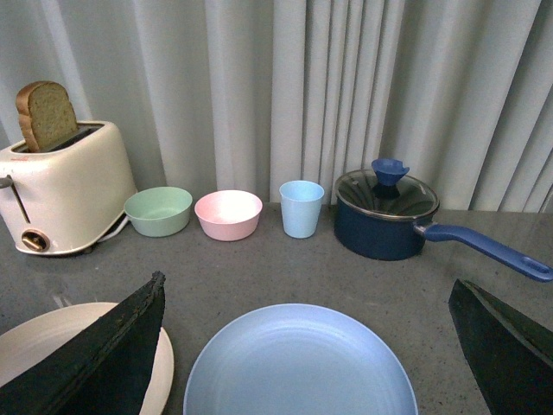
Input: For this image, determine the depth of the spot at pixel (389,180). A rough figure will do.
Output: It's 55 centimetres away.
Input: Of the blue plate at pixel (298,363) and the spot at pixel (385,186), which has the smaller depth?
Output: The blue plate at pixel (298,363), by the look of it.
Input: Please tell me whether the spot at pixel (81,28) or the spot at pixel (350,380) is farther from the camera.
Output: The spot at pixel (81,28) is further.
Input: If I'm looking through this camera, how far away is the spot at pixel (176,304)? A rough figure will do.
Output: It's 46 centimetres away.
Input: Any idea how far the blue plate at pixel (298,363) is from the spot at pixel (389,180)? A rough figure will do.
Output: 31 centimetres or so.
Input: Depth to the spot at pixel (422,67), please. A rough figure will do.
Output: Looks like 57 centimetres.
